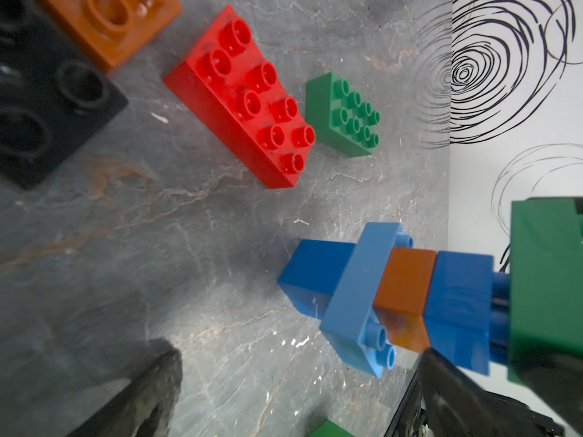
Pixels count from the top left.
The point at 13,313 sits 7 cm from the camera.
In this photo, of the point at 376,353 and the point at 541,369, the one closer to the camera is the point at 541,369.
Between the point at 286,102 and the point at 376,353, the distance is 11 cm.
